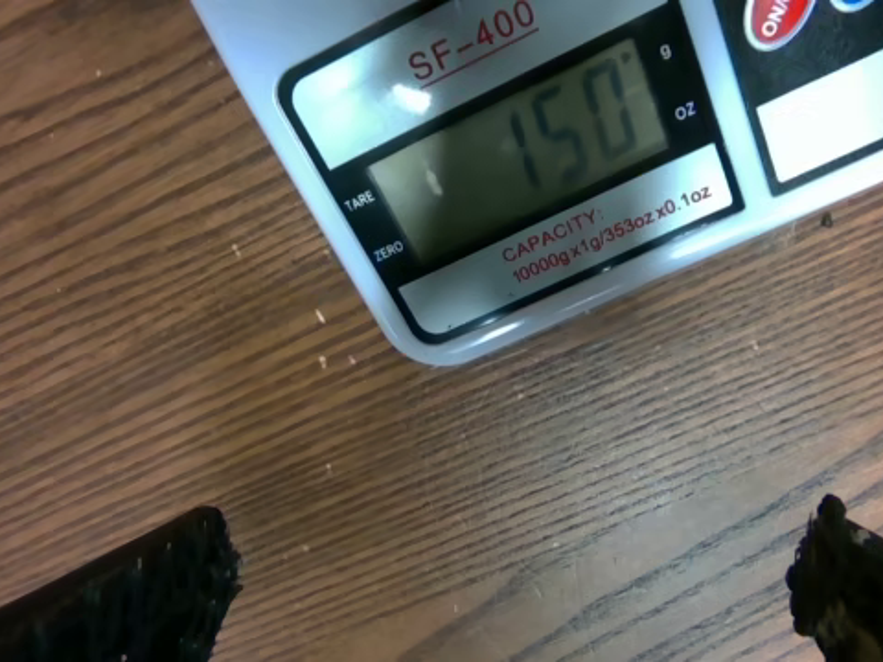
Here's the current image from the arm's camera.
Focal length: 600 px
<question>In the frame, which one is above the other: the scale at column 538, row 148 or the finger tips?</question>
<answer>The scale at column 538, row 148.</answer>
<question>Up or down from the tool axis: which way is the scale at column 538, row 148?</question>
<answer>Up.</answer>
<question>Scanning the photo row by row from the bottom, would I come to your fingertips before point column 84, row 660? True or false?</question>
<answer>False.</answer>
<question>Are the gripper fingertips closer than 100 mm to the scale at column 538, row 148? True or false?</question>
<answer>True.</answer>
